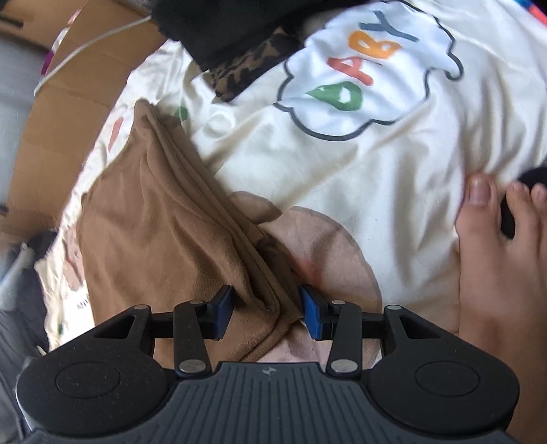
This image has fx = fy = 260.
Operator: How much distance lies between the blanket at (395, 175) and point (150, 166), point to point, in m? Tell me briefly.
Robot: Straight line: 0.195 m.
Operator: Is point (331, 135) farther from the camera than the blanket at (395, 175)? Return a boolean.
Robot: True
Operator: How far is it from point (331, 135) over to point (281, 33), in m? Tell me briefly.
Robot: Estimated: 0.116 m.
